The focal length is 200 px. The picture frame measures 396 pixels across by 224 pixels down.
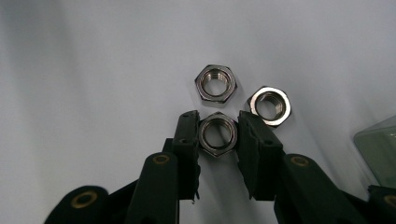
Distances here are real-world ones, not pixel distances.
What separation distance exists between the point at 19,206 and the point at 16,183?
1.3 centimetres

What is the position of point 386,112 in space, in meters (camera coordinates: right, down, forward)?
(0.103, 0.000, 0.110)

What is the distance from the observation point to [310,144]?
0.11 meters

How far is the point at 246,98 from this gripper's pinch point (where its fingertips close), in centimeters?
2.4

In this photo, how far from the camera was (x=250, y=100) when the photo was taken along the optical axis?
106 millimetres

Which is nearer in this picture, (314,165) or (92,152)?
(314,165)

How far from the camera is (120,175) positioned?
113 mm

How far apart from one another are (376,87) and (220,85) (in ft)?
0.28

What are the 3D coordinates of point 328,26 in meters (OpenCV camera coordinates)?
(0.080, -0.052, 0.123)

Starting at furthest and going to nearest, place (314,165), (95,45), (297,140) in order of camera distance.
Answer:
(95,45) → (297,140) → (314,165)

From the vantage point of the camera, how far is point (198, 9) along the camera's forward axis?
13.2cm

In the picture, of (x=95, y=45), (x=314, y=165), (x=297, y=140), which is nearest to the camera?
(x=314, y=165)

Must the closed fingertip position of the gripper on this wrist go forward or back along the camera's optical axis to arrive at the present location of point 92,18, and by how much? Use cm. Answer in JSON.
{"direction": "forward", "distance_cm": 2.4}

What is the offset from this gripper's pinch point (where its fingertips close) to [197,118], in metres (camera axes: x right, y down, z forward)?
(-0.009, -0.003, -0.020)

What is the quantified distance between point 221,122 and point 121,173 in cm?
6.4

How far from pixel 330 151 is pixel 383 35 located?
78 mm

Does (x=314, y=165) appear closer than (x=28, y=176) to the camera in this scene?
Yes

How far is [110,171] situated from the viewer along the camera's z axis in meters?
0.11

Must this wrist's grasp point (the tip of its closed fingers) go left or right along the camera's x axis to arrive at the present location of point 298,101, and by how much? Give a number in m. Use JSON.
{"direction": "right", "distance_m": 0.048}

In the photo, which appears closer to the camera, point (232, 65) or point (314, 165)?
point (314, 165)

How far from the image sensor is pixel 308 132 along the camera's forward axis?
0.11 metres

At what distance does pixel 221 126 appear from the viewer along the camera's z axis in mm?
112

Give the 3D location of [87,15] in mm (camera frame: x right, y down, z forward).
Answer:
(-75, -66, 137)

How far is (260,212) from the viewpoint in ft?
0.34

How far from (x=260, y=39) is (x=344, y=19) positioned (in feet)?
0.17

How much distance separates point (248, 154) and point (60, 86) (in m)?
0.12

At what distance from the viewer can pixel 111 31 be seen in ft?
0.44
